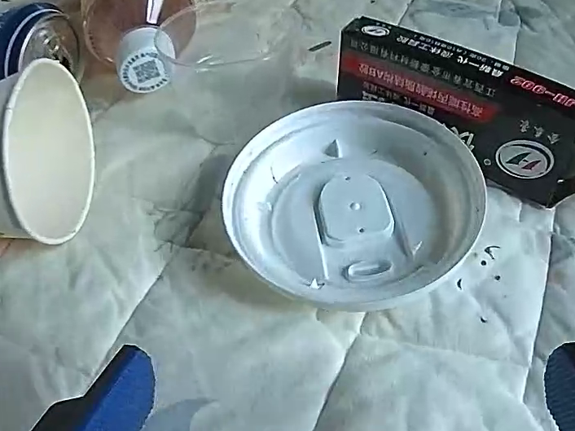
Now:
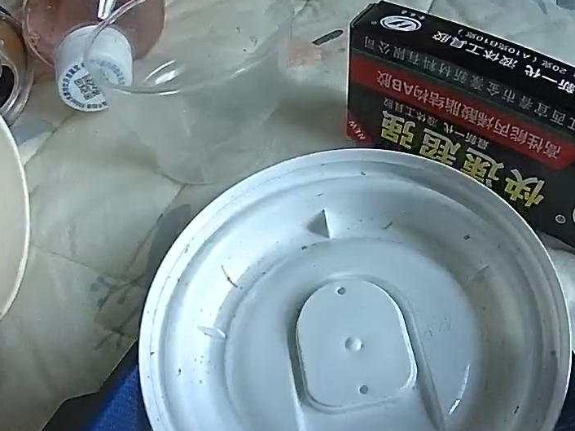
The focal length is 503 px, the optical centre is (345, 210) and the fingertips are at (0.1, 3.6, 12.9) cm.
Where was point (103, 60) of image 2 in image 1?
[155, 53]
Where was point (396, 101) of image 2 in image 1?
[371, 83]
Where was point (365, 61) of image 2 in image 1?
[350, 55]
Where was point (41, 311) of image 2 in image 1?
[107, 230]
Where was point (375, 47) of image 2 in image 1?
[358, 46]
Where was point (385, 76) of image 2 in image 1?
[364, 65]
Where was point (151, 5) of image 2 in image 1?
[188, 15]
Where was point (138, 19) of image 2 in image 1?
[179, 25]
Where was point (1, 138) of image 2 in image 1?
[79, 102]
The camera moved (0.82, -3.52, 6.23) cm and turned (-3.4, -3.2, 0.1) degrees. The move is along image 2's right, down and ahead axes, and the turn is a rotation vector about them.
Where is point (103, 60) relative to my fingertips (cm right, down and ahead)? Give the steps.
Same point in image 1: (155, 53)
Lens distortion: too large to triangulate
Depth ≈ 15.7 cm
Right of the camera ≈ -8.6 cm
Down from the camera ≈ -5.3 cm
From the fingertips = (right, down, depth) − fingertips = (-8.6, -5.3, 15.7) − (0.1, 3.6, 12.9) = (-8.7, -8.9, 2.8) cm
Between the fingers? no
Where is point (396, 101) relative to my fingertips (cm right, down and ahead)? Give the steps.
Same point in image 1: (371, 83)
Lens distortion: small
With the camera's turn undone = (371, 83) rotated by (3.4, 3.2, -0.1) degrees = (400, 50)
Parallax in y = 50 − 101 = -51 px
Pixels from centre = 50 − 210 = -160 px
Depth = (focal length × move down − pixels from centre × move ahead) ÷ parallax = (503 × (-3.52) − (-160) × 6.23) ÷ (-51) = (-1770.56 − (-996.8)) ÷ (-51) = -773.76 ÷ (-51) = 15.2 cm
Right of the camera = (x − centre x) × depth ÷ focal length = (396 − 345) × 15.2 ÷ 503 = 1.5 cm
Down from the camera = (y − centre y) × depth ÷ focal length = (101 − 210) × 15.2 ÷ 503 = -3.3 cm
From the fingertips = (right, down, depth) − fingertips = (1.5, -3.3, 15.2) − (0.1, 3.6, 12.9) = (1.4, -6.9, 2.3) cm
Between the fingers? no
